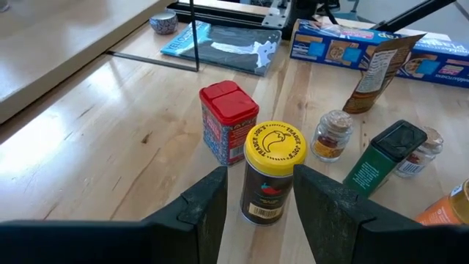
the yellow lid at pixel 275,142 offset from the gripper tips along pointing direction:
75 millimeters
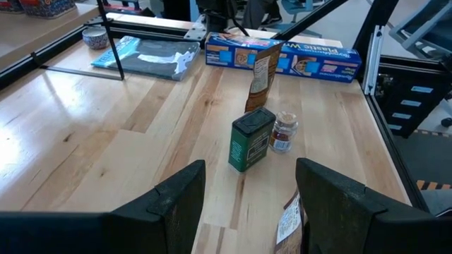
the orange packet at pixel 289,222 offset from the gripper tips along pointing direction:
70 millimeters
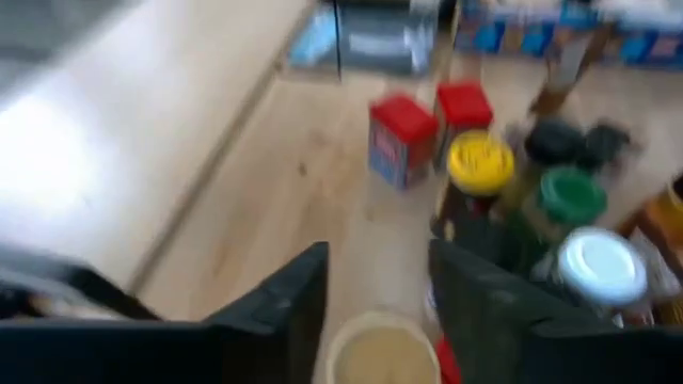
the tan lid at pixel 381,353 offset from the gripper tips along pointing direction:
46 millimeters
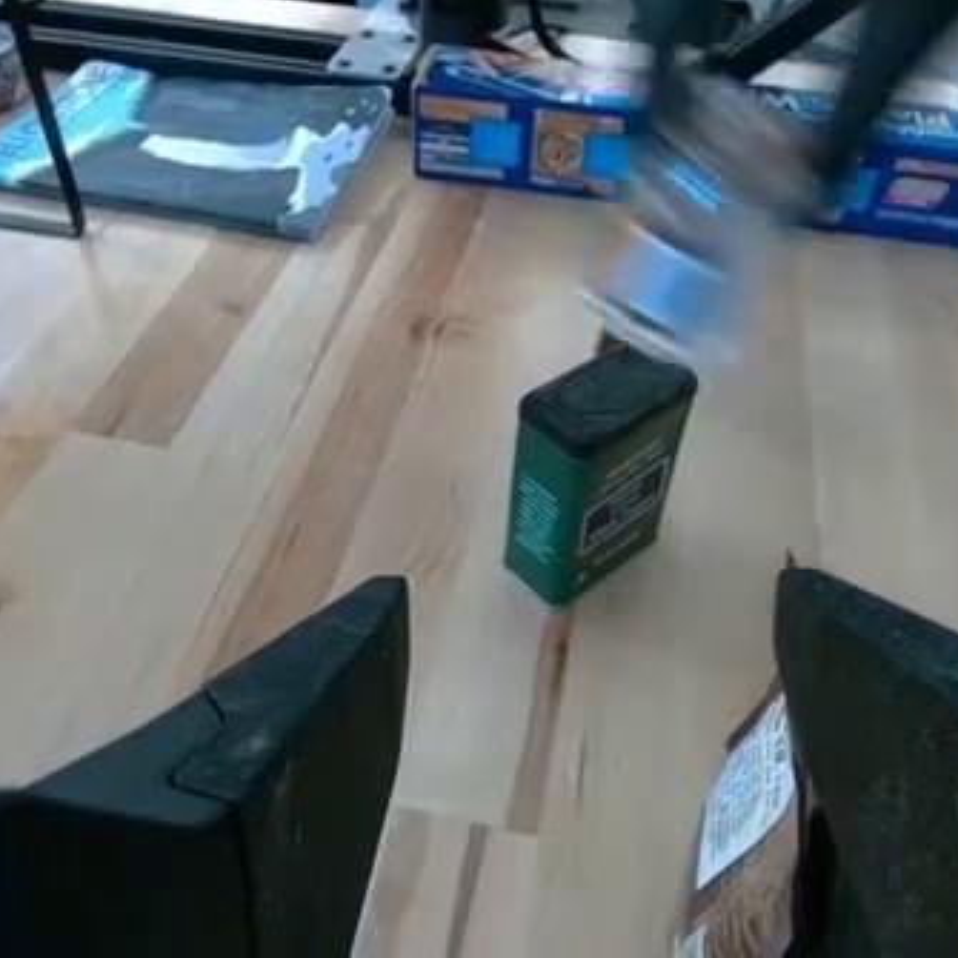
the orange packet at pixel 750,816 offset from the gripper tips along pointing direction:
67 millimeters
